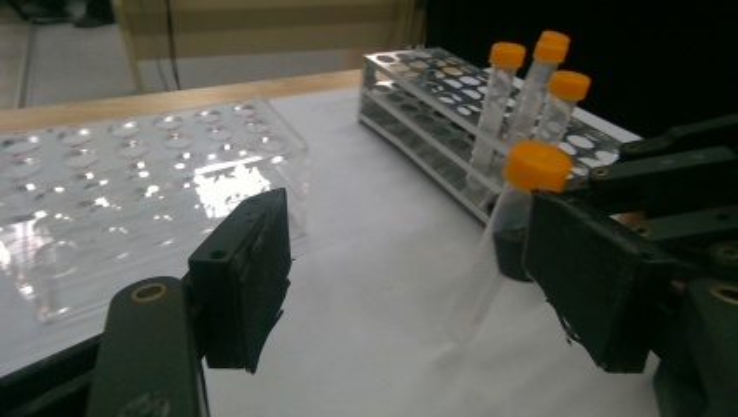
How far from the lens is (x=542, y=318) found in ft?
0.789

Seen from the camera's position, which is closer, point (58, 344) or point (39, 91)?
point (58, 344)

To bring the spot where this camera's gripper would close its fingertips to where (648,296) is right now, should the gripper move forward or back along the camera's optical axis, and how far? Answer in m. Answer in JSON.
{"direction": "back", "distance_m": 0.044}

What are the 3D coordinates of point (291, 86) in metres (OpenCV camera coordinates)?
(-0.105, -0.167, 0.513)

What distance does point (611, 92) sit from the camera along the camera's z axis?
99.5cm

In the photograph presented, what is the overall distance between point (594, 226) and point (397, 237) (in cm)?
20.7

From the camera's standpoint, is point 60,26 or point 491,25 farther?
point 60,26

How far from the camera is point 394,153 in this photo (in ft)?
1.226

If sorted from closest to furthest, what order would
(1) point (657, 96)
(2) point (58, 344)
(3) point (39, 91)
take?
(2) point (58, 344)
(1) point (657, 96)
(3) point (39, 91)

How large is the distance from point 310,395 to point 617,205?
0.539ft

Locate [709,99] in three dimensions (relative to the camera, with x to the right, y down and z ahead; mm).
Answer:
(738, -236, 814)

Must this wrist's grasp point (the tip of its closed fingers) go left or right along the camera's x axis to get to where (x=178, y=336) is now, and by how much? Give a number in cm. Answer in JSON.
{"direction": "left", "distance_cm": 3.8}

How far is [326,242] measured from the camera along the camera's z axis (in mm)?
269

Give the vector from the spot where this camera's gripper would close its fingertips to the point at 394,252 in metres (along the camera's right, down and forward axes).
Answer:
(0.008, 0.029, 0.158)

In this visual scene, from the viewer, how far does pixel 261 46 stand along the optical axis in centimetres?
150.7

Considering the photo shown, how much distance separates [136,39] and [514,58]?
57.56 inches

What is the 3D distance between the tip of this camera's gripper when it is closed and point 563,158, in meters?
0.063

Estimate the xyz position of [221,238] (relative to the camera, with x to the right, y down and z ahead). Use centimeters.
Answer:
(-3.0, 0.6, 7.6)

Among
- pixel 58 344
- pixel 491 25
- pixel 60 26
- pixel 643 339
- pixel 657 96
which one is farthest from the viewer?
pixel 60 26

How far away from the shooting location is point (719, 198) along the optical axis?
0.485 ft

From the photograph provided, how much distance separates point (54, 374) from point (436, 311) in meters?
0.202

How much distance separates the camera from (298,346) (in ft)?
0.673

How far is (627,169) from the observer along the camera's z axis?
15.1 centimetres

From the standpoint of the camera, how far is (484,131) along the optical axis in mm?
272

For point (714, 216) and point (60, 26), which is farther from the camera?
point (60, 26)

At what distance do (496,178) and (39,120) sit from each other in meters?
0.442

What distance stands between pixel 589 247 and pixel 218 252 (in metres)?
0.074
